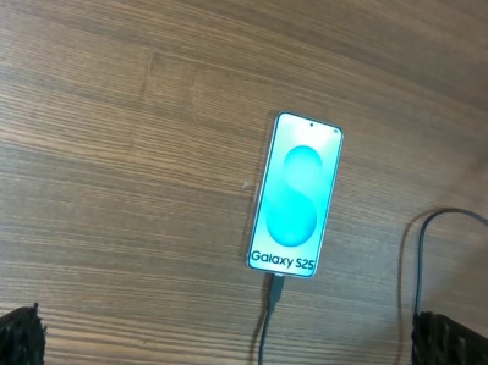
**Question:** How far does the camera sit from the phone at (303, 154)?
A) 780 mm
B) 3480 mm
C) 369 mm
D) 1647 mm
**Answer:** C) 369 mm

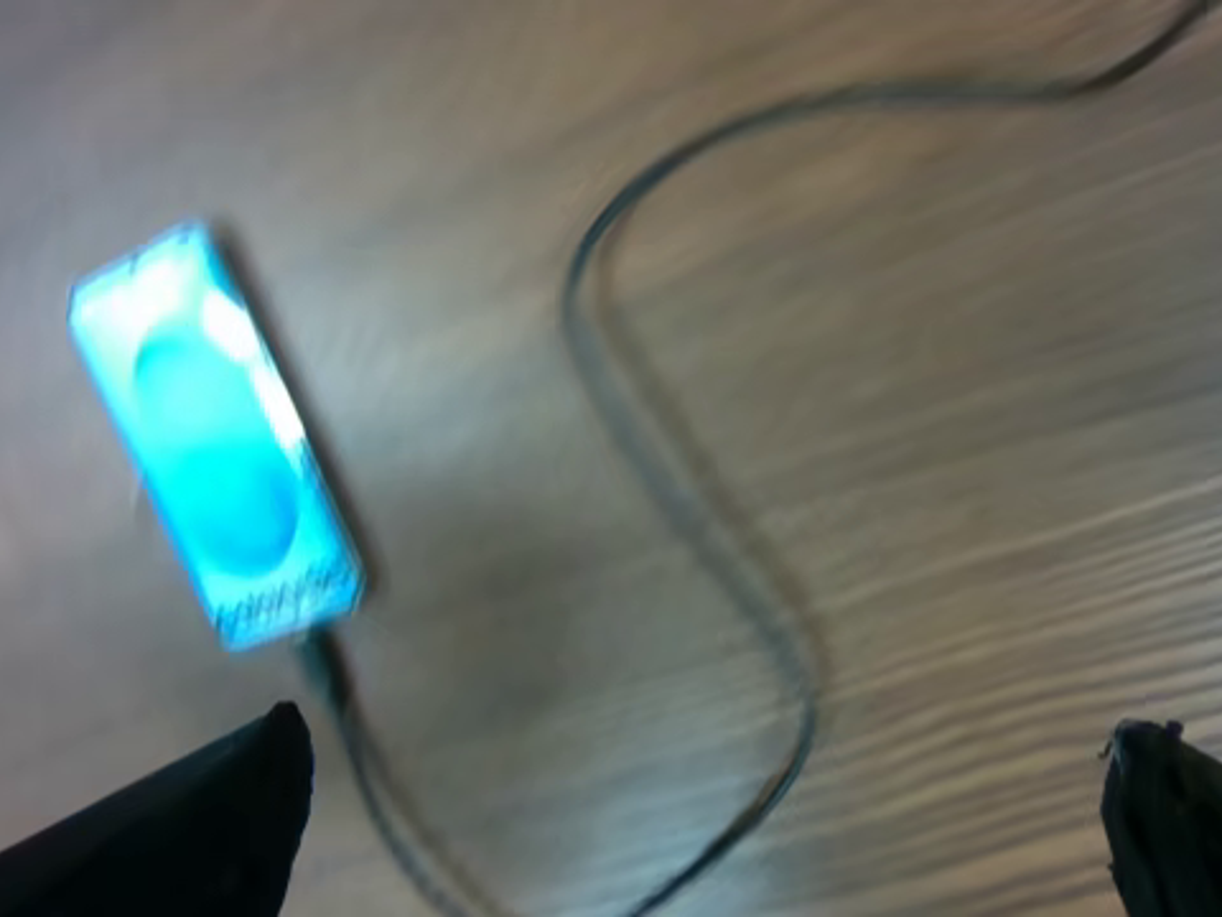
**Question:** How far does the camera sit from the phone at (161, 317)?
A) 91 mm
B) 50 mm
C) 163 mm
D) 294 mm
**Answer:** D) 294 mm

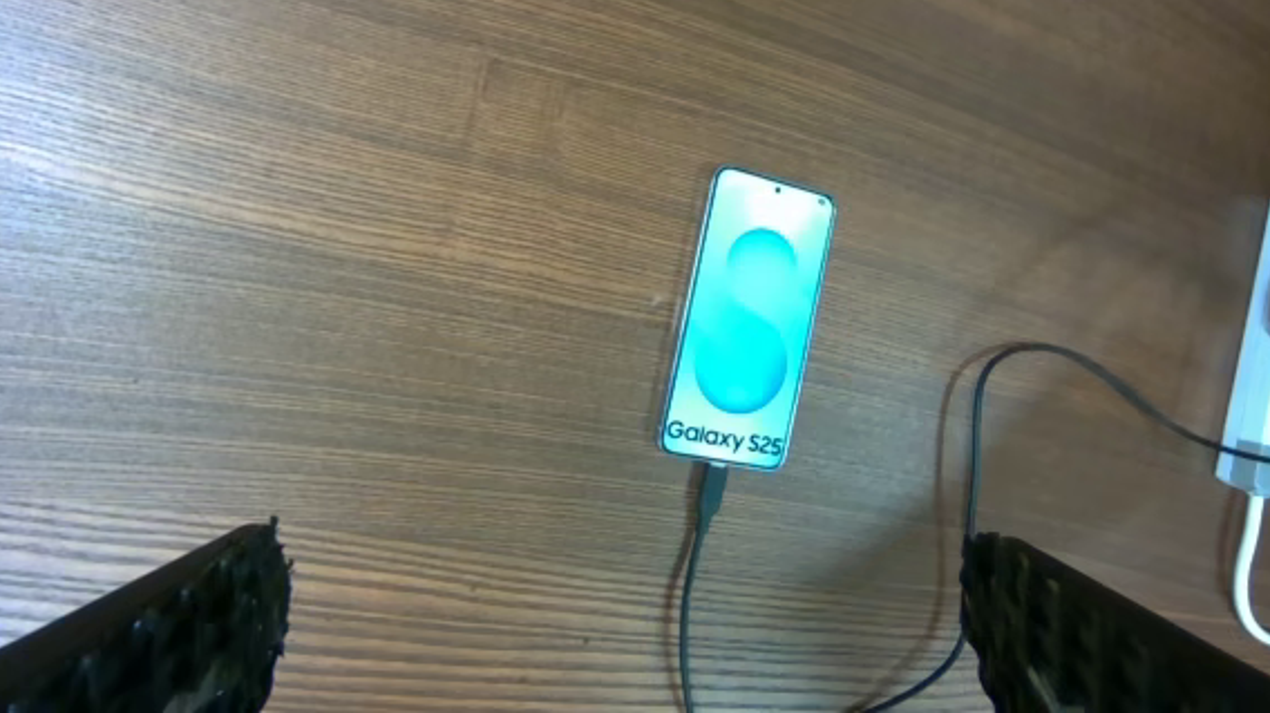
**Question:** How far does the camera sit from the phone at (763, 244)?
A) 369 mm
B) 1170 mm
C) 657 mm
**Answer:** A) 369 mm

